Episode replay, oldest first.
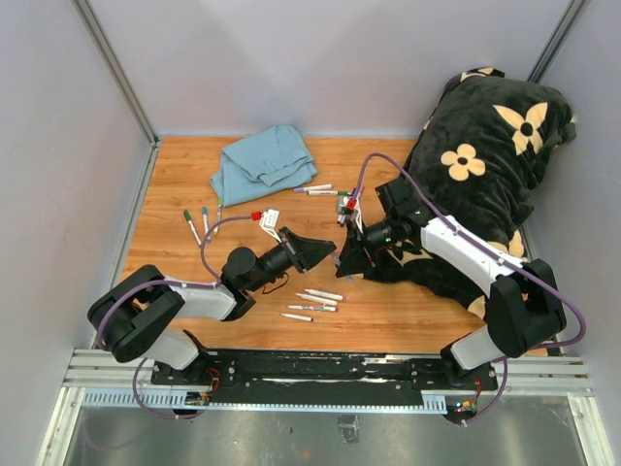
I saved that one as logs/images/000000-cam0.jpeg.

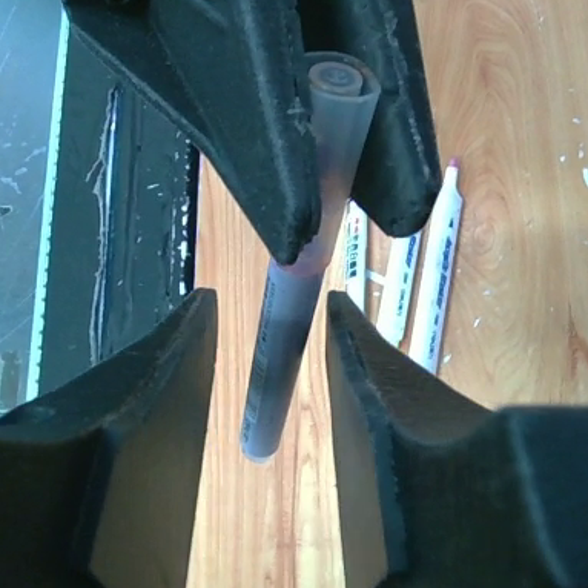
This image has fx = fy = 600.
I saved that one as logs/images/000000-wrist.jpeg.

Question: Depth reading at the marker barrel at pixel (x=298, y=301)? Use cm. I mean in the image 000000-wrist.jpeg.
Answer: 11.6

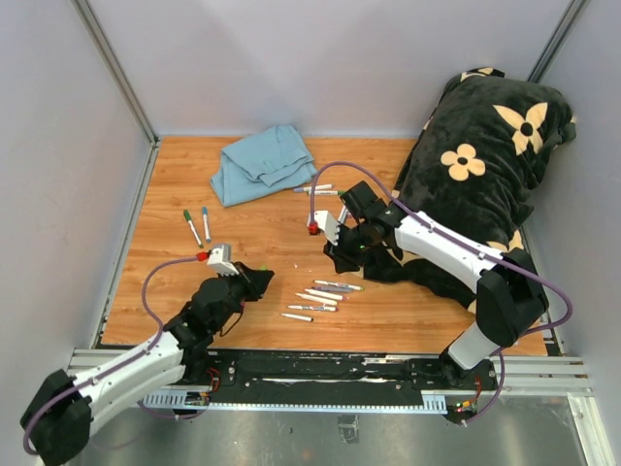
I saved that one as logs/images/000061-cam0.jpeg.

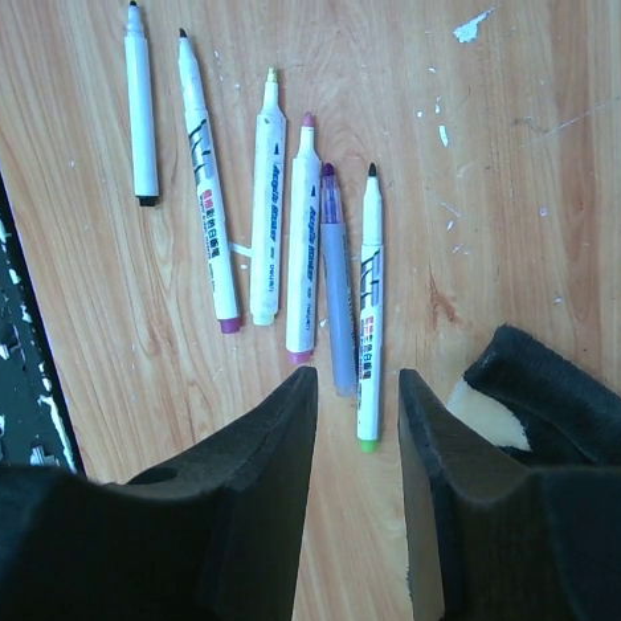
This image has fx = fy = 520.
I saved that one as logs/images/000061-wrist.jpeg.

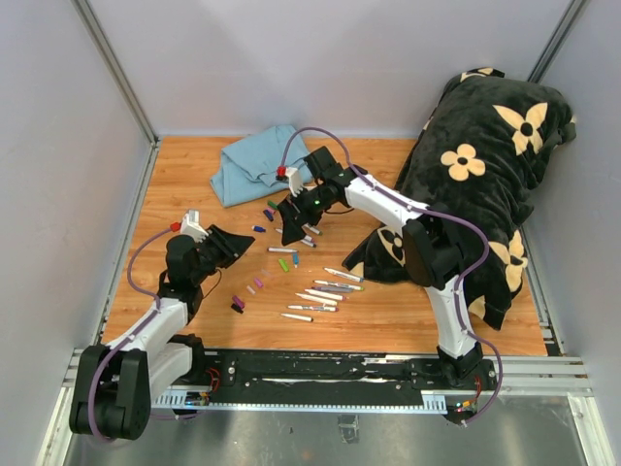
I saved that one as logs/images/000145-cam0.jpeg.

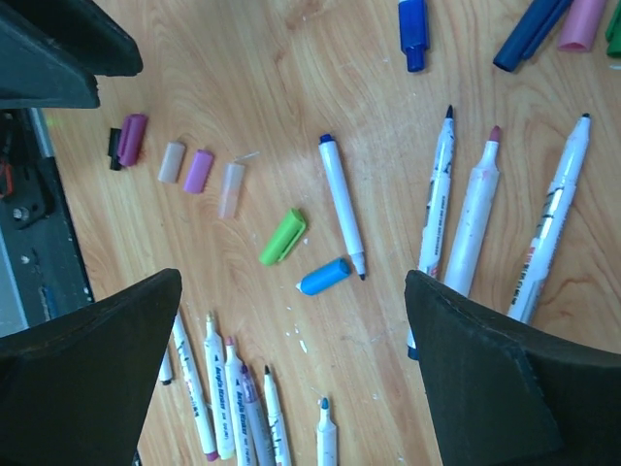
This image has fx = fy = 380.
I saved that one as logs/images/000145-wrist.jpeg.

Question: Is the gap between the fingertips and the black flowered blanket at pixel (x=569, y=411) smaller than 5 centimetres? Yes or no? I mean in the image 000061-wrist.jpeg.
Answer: No

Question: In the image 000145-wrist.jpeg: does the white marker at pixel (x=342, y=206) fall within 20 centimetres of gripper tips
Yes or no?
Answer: Yes

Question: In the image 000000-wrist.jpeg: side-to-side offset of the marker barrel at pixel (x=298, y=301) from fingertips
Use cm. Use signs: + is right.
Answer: +0.7

